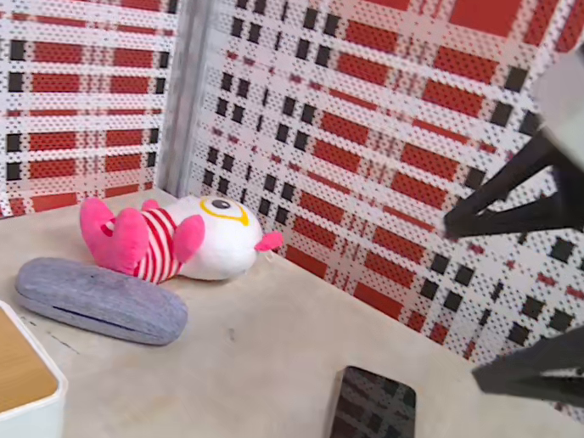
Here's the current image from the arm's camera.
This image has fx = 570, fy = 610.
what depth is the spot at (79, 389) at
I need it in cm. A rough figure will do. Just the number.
43

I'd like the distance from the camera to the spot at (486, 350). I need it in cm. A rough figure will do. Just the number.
71

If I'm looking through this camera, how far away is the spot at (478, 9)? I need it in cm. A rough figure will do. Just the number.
67

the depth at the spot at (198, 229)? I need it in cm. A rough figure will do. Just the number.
57

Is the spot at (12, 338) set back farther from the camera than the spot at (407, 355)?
No

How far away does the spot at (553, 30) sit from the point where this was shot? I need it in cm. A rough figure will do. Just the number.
63

